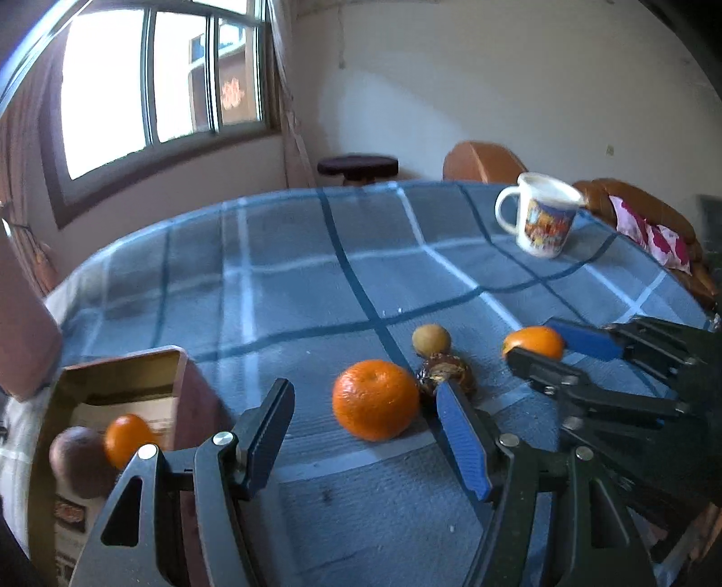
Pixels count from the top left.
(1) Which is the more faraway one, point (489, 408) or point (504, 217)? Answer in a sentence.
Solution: Of point (489, 408) and point (504, 217), the more distant from the viewpoint is point (504, 217).
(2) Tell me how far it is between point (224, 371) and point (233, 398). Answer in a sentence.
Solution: From point (224, 371) to point (233, 398) it is 2.7 cm.
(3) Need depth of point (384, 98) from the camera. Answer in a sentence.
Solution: Point (384, 98) is at a depth of 181.0 cm.
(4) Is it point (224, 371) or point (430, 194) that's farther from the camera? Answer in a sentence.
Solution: For point (224, 371) versus point (430, 194), the deeper object is point (430, 194).
